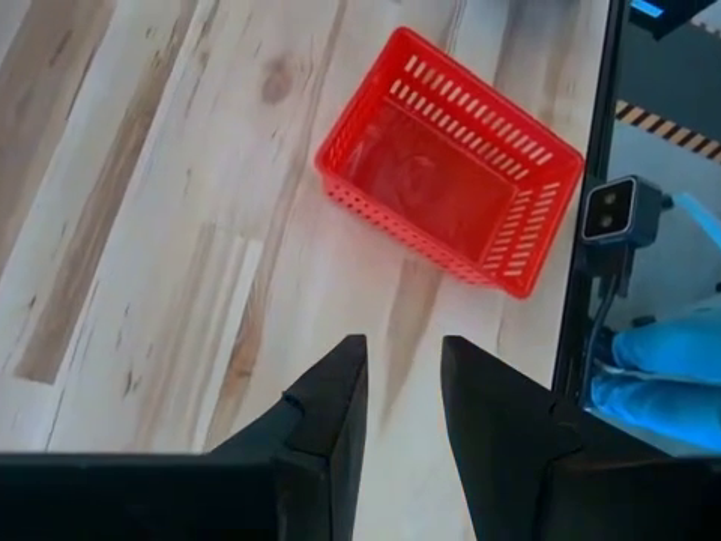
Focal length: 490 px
- What's nearer the camera in this picture, the point at column 544, row 281 or the point at column 690, row 50? Answer in JSON.
- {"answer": "point at column 544, row 281"}
- Please report the distance between the lens and the point at column 42, row 325. [meters] Answer in JSON.
- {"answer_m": 0.279}
- What depth does the camera see the point at column 102, row 102 at, in meters? Answer in JSON.
- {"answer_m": 0.303}
- Need depth of the point at column 612, row 215 from the camera. [meters] Answer in JSON.
- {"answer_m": 0.348}
- From the camera, how far is the point at column 555, row 274, in meters? Answer in JSON.
- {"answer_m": 0.372}
- What's the z-distance of the point at column 570, row 152 from the camera, in meters? Answer in JSON.
- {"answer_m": 0.321}
- Please determine how far apart the point at column 102, row 102 and the point at column 612, row 215 are. [meters] Answer in JSON.
- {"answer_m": 0.351}
- Compute the norm of the vector from the point at column 544, row 281 to the point at column 570, row 152. [meters] Answer in JSON.
- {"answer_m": 0.099}
